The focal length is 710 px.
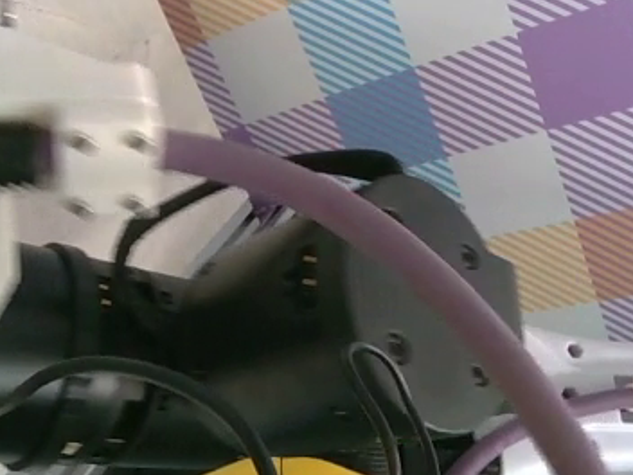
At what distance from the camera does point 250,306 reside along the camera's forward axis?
0.526 feet

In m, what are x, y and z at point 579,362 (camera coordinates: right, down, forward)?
(0.096, 0.045, 0.263)

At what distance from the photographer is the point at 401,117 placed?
0.635 metres

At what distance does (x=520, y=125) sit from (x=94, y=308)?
503 millimetres

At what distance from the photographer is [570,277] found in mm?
664

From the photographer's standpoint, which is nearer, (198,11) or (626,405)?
(626,405)

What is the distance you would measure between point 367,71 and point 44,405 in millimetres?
509

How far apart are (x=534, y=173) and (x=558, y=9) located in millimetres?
140

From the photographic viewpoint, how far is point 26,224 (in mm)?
408

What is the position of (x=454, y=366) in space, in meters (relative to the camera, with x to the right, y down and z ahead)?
(0.029, 0.028, 0.154)

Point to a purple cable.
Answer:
(432, 277)

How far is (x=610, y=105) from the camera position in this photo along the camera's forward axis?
1.904 ft

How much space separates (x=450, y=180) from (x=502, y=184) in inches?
1.80

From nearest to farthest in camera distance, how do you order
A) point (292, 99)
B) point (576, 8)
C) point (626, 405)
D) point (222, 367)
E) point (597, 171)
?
point (222, 367), point (626, 405), point (576, 8), point (597, 171), point (292, 99)

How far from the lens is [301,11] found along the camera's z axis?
615mm

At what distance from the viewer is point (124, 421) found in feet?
0.591

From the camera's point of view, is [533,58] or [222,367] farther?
[533,58]

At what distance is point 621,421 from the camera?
25.8 cm
